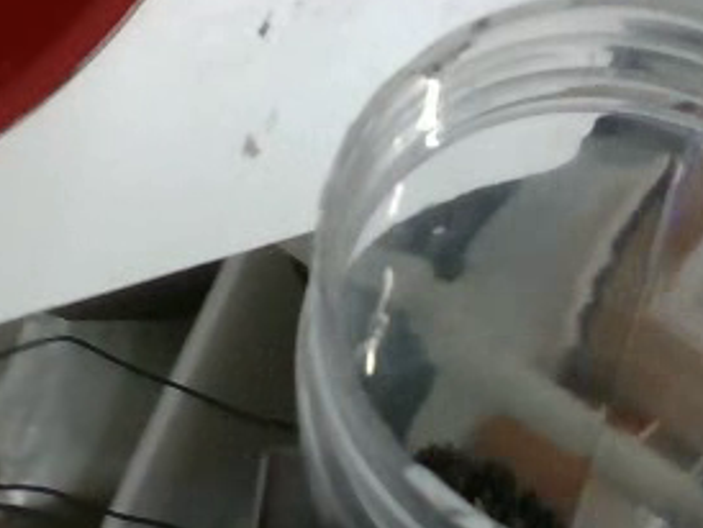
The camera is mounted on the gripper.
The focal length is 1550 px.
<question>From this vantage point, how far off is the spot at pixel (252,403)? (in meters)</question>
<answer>Somewhere near 1.432 m.</answer>
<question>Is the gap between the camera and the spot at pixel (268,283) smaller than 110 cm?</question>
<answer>No</answer>
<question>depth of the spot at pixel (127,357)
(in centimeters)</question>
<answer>Looks like 160.6 cm.</answer>
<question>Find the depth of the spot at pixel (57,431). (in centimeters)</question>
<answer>I'd say 159.2 cm.</answer>
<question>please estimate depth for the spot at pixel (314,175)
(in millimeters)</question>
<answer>That's 533 mm.</answer>
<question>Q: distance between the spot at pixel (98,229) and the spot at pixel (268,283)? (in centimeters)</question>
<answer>89.4 cm</answer>
